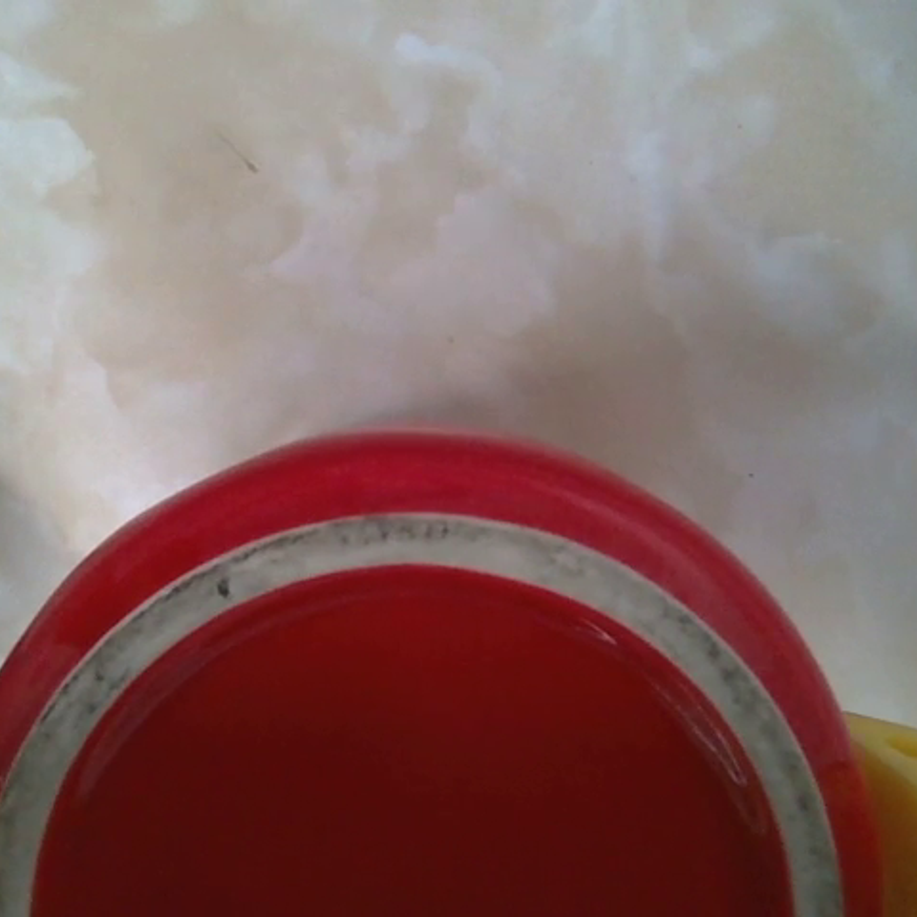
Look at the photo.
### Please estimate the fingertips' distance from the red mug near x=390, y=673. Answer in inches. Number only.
0.9

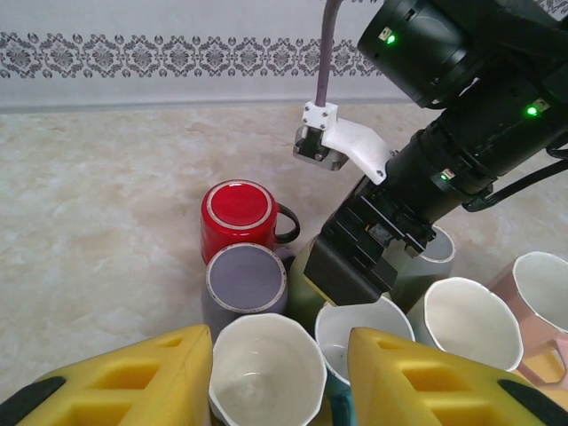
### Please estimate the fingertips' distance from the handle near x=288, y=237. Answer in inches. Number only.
13.6

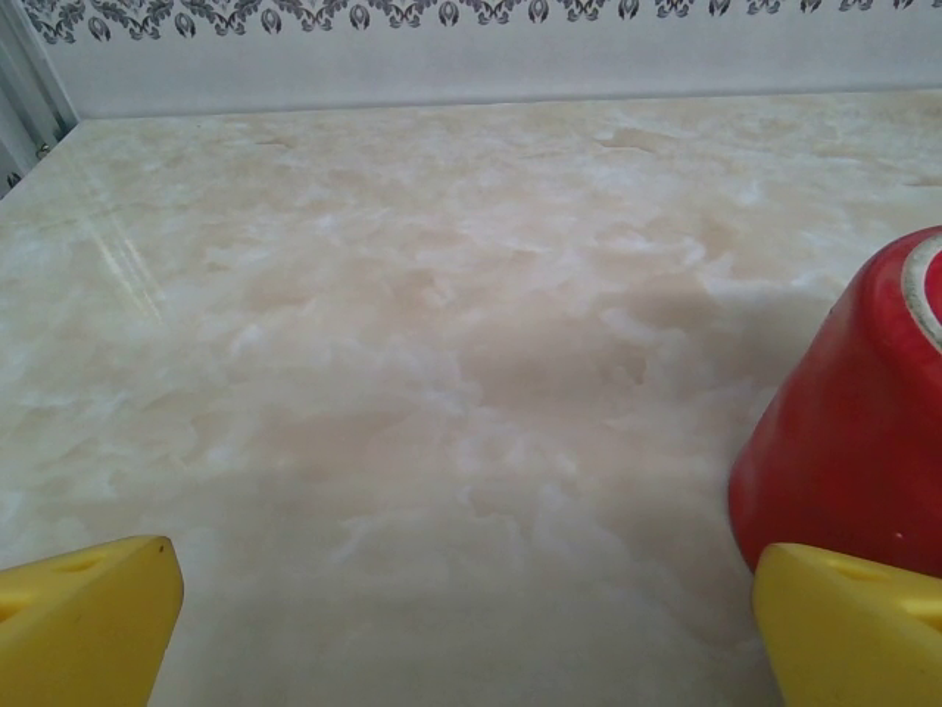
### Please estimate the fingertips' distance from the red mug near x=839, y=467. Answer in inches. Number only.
3.6

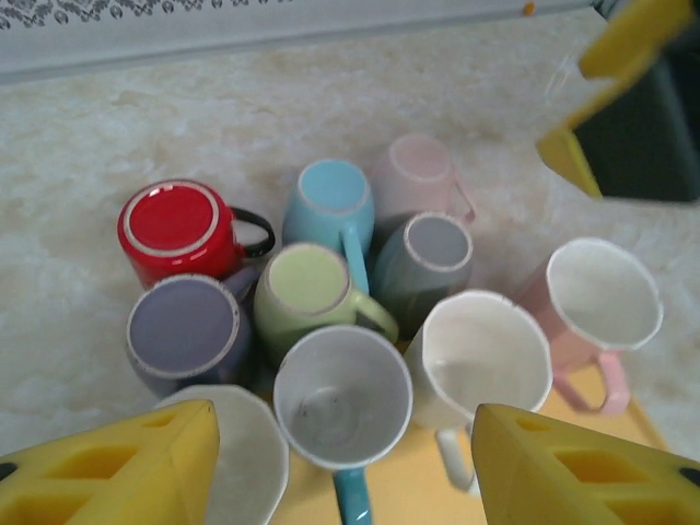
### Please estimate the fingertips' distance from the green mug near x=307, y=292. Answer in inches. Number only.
7.6

